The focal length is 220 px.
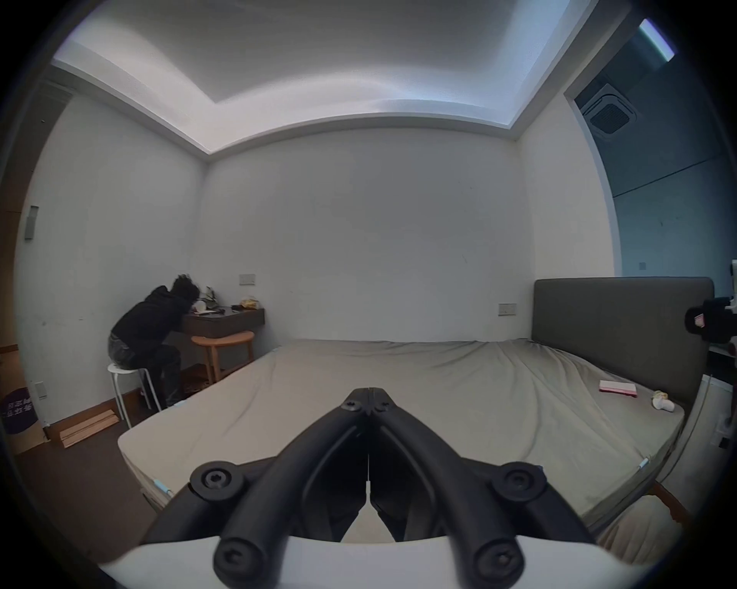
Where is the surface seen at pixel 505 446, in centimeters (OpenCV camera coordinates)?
(38.1, 42.1, 43.5)

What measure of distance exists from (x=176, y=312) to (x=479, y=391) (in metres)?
1.84

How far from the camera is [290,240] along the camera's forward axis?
1665 millimetres

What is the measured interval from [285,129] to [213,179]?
975 mm

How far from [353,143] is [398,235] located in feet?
3.06

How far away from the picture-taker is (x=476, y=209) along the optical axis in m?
1.53

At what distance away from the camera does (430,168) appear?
154.8 cm

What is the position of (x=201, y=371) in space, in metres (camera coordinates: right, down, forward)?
(-1.709, 0.772, 1.713)

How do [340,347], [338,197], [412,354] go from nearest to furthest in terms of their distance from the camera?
[412,354] → [340,347] → [338,197]

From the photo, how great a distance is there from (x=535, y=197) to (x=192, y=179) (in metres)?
3.27

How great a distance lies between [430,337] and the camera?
1.60 metres

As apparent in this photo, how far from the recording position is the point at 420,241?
1.58m

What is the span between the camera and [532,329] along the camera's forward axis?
4.804 feet

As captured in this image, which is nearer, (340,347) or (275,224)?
(340,347)

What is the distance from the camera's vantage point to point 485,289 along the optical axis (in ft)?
5.08

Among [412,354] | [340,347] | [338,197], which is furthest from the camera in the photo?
[338,197]

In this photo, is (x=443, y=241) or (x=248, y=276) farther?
(x=248, y=276)

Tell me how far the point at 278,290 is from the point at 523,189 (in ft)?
7.57

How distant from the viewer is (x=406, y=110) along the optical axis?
144.1 centimetres

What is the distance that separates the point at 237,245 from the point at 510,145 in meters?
2.74

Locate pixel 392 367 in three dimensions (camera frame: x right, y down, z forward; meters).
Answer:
(0.124, 0.383, 1.107)

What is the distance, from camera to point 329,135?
63.42 inches
